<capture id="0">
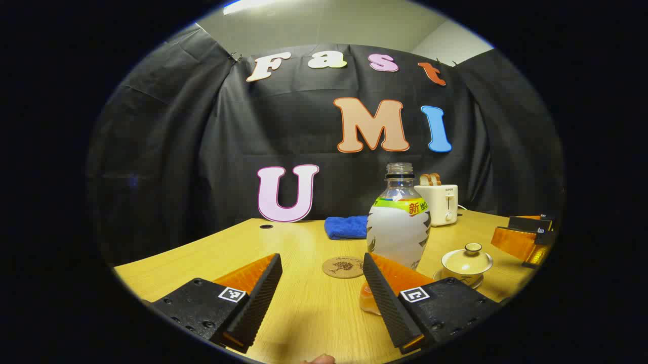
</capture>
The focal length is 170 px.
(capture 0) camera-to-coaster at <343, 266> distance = 27 cm.
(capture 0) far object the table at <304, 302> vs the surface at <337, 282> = The surface at <337, 282>.
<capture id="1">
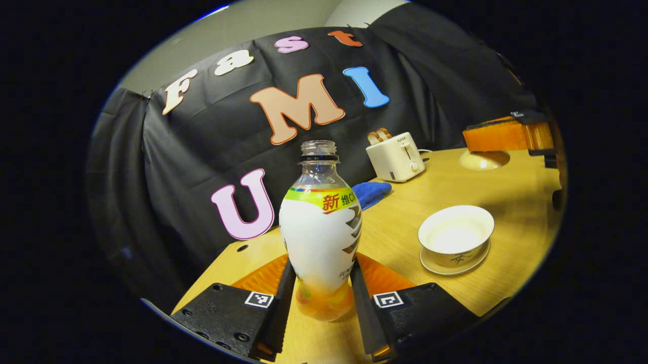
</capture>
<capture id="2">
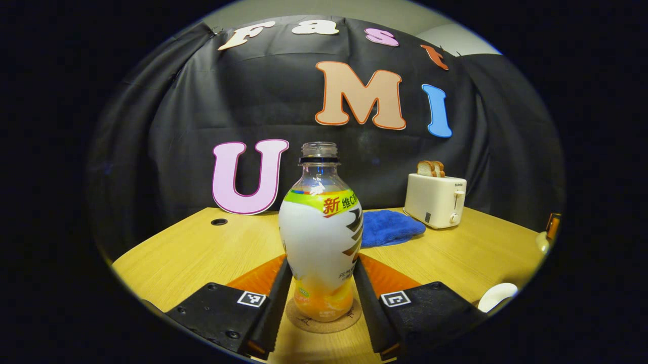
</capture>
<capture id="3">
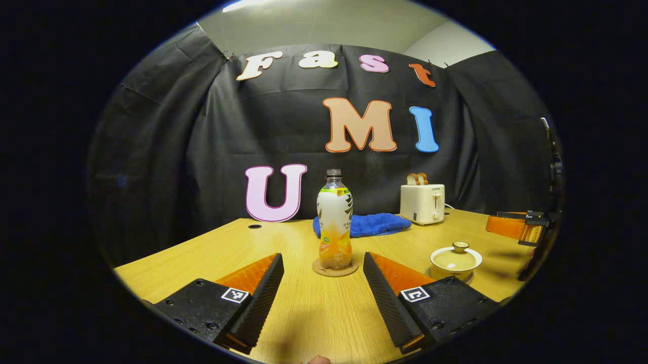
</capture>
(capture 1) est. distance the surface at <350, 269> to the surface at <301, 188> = 8 cm.
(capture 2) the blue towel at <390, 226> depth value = 33 cm.
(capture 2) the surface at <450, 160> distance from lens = 57 cm.
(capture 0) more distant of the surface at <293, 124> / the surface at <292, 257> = The surface at <293, 124>.
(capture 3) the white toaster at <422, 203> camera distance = 48 cm.
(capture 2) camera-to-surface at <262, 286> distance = 8 cm.
